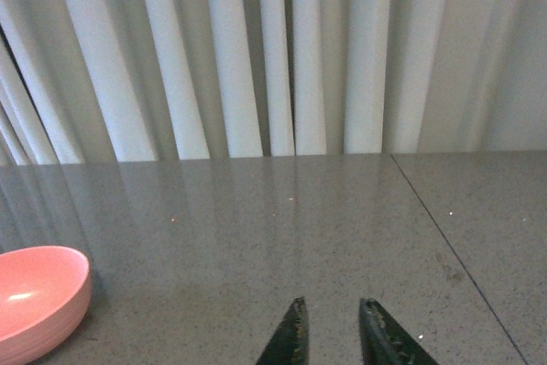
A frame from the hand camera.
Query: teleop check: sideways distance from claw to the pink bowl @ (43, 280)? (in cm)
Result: left by 26.5 centimeters
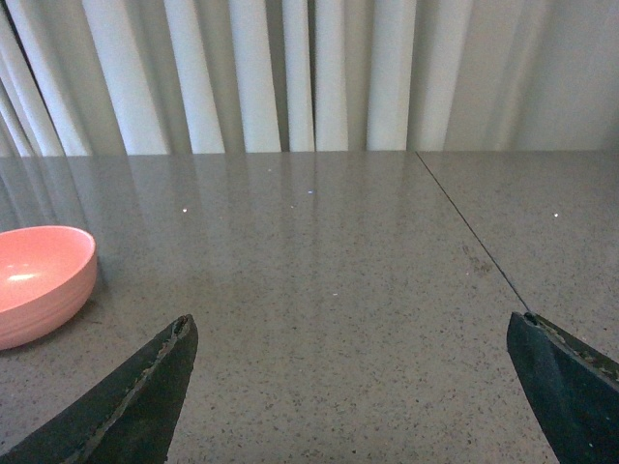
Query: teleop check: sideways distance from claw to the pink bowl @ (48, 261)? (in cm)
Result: left by 26.4 centimeters
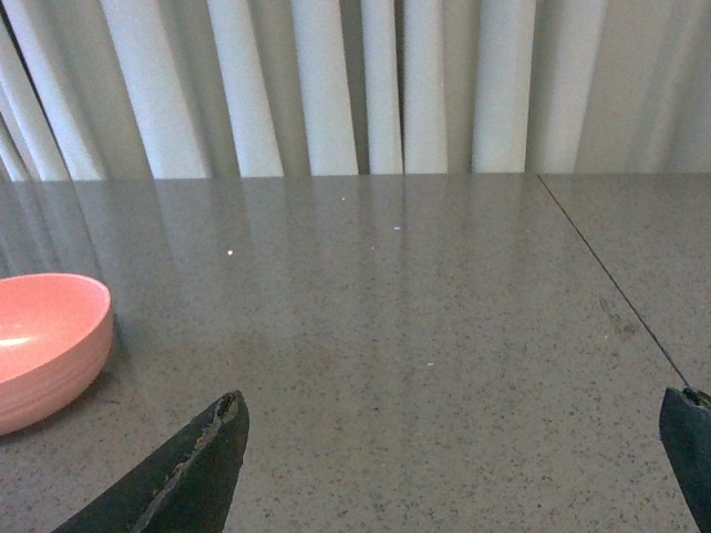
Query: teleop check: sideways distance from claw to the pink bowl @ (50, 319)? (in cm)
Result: left by 26.4 centimeters
